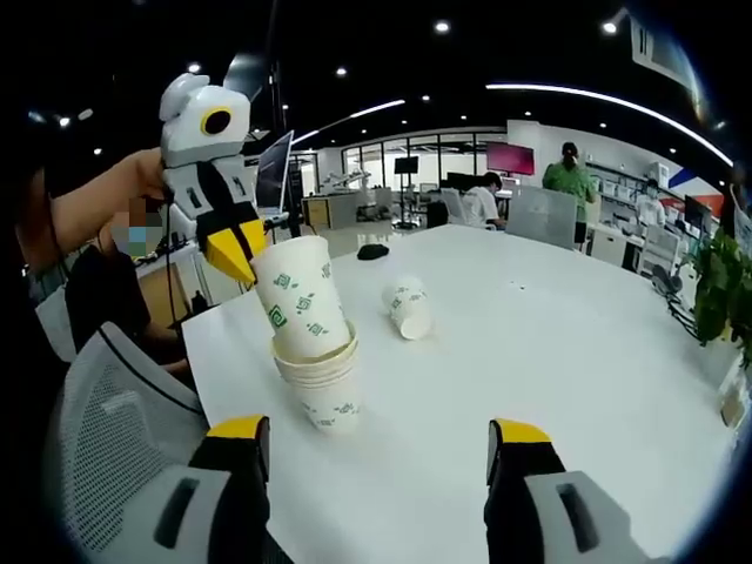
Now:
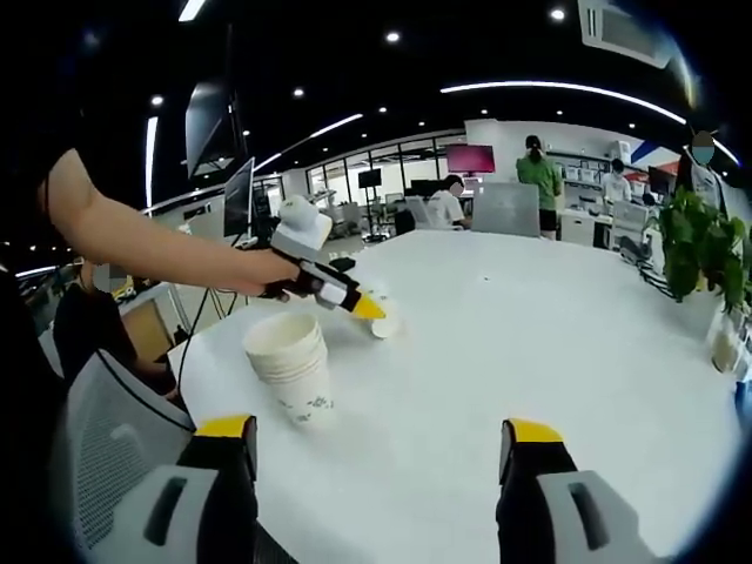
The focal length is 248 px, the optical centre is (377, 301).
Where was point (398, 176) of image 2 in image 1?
[435, 167]
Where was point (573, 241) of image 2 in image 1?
[604, 259]
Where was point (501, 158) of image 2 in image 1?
[540, 162]
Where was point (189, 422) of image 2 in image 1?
[198, 403]
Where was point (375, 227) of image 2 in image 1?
[406, 214]
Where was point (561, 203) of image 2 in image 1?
[594, 217]
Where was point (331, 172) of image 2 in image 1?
[368, 154]
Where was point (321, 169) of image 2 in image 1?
[357, 151]
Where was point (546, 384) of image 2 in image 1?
[569, 412]
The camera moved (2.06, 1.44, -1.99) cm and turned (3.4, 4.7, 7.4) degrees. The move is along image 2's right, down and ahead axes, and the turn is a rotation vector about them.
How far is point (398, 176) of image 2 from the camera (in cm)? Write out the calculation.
Match in image 1: (435, 167)
Lens distortion: too large to triangulate
Depth ≈ 526.1 cm
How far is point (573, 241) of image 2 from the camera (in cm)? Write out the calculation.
Match in image 1: (604, 259)
Lens distortion: too large to triangulate
Depth ≈ 201.4 cm
